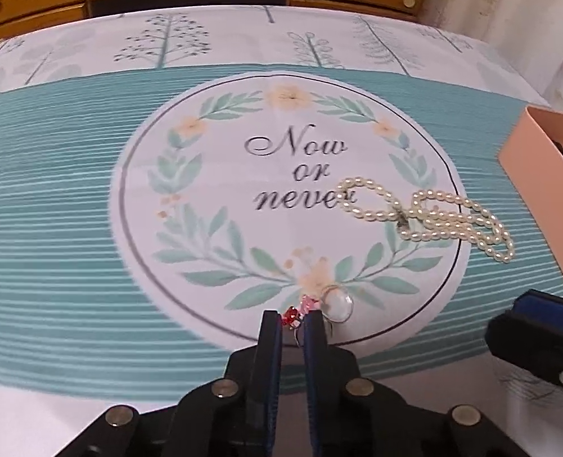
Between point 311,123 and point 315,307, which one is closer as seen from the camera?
point 315,307

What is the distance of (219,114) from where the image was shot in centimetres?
20.9

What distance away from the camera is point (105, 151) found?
0.182 metres

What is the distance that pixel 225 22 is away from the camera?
295 mm

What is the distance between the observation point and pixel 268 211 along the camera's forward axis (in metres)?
0.168

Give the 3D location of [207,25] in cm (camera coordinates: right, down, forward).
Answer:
(-7.4, -19.8, 29.0)

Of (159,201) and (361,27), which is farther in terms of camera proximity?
(361,27)

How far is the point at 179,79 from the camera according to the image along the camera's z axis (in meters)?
0.229

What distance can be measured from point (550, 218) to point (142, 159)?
10.00 inches

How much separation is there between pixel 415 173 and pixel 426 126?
5.6 centimetres

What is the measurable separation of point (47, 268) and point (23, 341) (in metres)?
0.038

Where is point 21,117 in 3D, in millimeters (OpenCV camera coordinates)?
(-197, -83, 196)

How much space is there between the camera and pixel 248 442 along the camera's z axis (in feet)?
0.216

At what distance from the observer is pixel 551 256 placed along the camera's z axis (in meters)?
0.172

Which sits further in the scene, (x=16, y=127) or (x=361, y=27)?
(x=361, y=27)

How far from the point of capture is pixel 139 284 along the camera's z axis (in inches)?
5.51

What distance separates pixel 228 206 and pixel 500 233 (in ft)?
0.509

